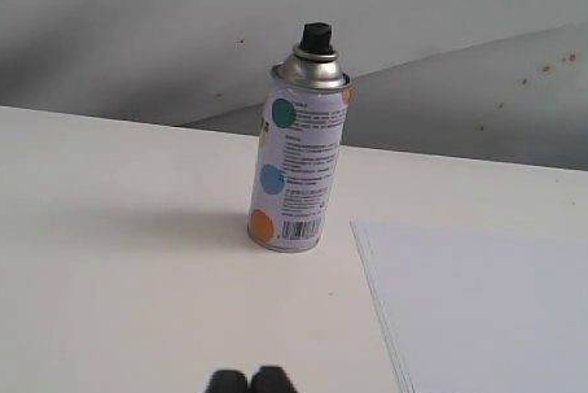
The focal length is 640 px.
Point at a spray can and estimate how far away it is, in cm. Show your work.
Position in the image: (310, 96)
Edges: (275, 249), (324, 23)
Size in pixels = sqrt((324 - 275)^2 + (249 - 23)^2) = 231 px
Actual size: about 16.9 cm
Distance from the camera = focal length * actual size / size in pixels = 640 * 16.9 / 231 = 46.8 cm
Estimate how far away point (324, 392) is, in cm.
37.9
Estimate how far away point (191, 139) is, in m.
0.668
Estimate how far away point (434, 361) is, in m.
0.415
